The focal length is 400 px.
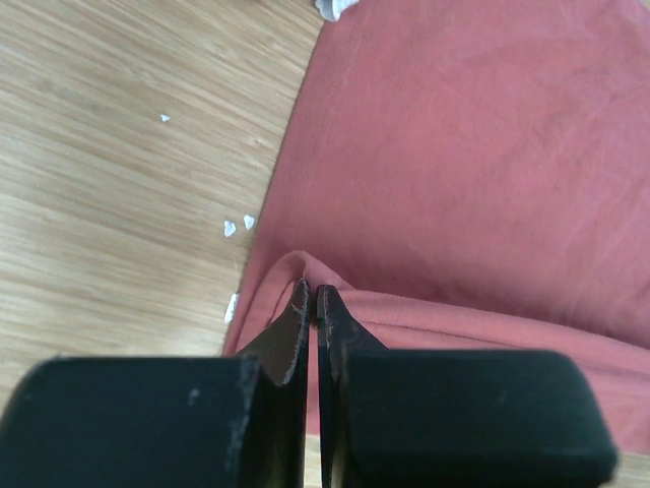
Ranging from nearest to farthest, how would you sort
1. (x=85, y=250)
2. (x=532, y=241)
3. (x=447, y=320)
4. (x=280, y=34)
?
1. (x=85, y=250)
2. (x=280, y=34)
3. (x=447, y=320)
4. (x=532, y=241)

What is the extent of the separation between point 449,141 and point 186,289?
177 mm

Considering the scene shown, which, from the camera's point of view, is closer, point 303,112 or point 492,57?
point 303,112

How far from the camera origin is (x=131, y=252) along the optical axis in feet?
0.607

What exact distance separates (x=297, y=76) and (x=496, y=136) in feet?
0.461

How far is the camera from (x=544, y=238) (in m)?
0.294

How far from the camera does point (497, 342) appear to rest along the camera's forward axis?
24.0 centimetres

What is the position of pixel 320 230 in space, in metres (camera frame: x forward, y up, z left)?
(0.221, 0.009, 0.003)

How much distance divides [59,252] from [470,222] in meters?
0.232

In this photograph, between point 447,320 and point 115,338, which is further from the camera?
point 447,320

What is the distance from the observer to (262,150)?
0.204 meters

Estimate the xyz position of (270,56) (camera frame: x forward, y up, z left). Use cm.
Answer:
(19.9, 9.5, 2.8)

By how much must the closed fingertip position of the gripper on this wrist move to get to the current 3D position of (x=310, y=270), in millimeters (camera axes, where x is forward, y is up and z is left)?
(46, 6, 4)

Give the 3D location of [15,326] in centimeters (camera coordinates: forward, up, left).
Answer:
(17.0, -3.5, 13.4)

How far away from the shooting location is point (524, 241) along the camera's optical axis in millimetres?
285

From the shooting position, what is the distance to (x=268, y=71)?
0.199 m

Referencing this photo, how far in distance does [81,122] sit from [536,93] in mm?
276

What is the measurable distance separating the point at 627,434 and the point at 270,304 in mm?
358

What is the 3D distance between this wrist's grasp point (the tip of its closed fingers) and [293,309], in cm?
3.4

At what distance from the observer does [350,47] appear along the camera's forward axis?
214 millimetres

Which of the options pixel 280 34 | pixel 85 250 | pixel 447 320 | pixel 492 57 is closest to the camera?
pixel 85 250

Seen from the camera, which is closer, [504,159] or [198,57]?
[198,57]

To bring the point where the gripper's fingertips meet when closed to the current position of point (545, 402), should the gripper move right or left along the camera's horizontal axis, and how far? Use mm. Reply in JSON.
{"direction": "right", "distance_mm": 21}

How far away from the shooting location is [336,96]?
0.215m

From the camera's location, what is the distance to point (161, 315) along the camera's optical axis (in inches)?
7.65

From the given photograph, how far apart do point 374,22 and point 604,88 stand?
0.651ft

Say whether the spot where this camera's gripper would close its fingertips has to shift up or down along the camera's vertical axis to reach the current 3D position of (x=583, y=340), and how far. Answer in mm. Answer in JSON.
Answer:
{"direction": "down", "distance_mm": 45}
